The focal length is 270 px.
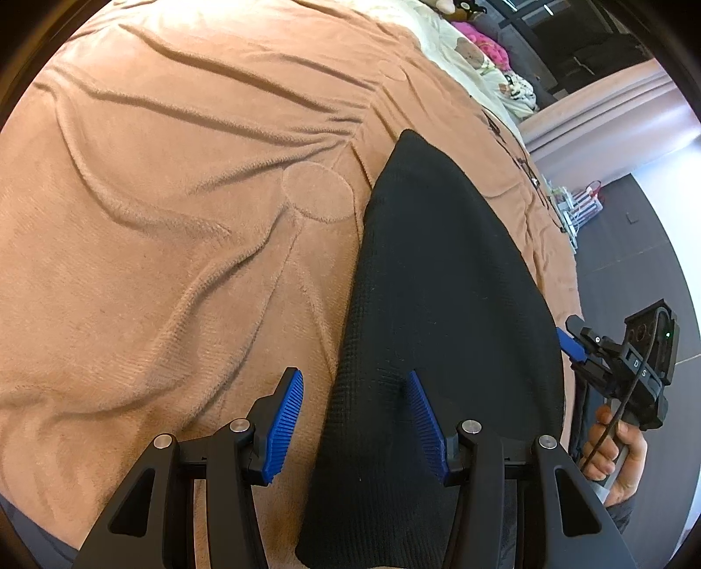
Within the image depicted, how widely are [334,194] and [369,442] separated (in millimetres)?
155

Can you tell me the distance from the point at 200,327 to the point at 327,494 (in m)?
0.09

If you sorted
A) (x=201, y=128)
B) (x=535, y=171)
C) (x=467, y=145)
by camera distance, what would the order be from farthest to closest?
(x=535, y=171) → (x=467, y=145) → (x=201, y=128)

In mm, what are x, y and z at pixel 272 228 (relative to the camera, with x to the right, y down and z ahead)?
(-44, -42, 143)

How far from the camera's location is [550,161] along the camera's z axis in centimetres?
113.1

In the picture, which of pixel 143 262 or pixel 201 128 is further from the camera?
pixel 201 128

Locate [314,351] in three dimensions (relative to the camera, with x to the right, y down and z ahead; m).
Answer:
(-0.019, 0.024, 0.135)

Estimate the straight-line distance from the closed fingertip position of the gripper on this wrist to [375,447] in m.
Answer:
0.04

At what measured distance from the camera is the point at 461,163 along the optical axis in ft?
1.12

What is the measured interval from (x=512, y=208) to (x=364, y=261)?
43.3cm

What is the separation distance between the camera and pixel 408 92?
325mm

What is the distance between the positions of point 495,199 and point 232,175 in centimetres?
40.7

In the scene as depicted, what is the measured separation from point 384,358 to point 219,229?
106 mm

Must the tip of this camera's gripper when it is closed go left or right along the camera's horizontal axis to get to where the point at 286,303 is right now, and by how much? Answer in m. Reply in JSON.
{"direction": "left", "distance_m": 0.032}

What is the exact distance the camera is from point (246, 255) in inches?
5.05

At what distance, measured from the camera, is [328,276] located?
5.99 inches

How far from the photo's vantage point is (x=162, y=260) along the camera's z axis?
0.338 ft

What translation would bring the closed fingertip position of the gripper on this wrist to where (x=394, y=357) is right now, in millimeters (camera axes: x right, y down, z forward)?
(21, -8, 1)

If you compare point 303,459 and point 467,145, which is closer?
point 303,459

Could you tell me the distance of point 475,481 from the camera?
51 millimetres

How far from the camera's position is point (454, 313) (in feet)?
0.56

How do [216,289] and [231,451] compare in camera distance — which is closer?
[231,451]

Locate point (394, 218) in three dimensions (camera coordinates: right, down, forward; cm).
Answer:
(2.9, -5.7, 17.3)

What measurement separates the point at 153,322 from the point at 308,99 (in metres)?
0.23

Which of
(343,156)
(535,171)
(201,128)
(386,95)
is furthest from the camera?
(535,171)

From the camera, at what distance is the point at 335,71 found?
24.0cm

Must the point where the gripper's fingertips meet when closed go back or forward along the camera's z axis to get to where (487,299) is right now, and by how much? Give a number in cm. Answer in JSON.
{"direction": "forward", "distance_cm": 6.5}
